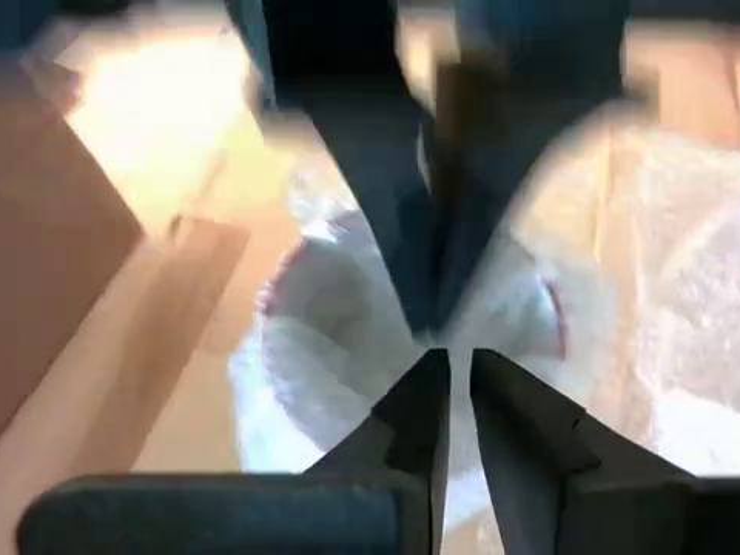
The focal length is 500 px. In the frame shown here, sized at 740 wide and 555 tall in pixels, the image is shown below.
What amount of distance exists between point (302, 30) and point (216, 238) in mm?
210

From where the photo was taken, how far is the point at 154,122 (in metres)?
0.335

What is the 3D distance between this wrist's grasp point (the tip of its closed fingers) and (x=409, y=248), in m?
0.037

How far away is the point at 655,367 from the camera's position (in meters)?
0.243

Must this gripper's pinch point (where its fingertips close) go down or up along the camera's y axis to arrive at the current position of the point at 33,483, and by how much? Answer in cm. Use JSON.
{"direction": "down", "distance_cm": 6.8}

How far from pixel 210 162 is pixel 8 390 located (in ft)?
0.522

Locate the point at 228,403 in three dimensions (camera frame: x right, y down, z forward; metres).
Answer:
(-0.065, 0.059, 0.240)

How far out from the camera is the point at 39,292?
23.3cm

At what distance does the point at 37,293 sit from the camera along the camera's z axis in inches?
9.12

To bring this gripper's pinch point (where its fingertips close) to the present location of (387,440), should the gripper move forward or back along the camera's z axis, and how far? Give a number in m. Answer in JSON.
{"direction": "back", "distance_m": 0.043}

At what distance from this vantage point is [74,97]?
1.139 feet

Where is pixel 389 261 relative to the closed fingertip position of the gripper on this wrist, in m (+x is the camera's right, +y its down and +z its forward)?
(-0.015, -0.025, 0.024)

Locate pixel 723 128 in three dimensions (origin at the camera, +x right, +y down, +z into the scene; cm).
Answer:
(24.7, -10.4, 32.5)

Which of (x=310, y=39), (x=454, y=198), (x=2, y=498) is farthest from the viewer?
(x=2, y=498)

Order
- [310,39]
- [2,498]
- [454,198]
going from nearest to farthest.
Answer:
[310,39]
[454,198]
[2,498]

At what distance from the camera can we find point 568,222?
0.289m

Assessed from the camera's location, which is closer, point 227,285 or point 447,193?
point 447,193

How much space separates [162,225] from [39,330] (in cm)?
8.3

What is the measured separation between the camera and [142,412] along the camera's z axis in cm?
23.9

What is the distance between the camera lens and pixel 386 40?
95 mm

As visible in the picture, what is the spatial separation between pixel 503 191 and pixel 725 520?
0.310 ft

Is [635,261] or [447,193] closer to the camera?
[447,193]

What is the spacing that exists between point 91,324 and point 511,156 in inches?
9.17

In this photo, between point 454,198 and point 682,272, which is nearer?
point 454,198

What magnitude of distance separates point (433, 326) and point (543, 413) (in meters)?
0.079

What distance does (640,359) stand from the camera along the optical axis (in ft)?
0.804

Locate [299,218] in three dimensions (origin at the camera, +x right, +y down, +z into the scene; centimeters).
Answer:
(-3.9, -3.4, 29.3)
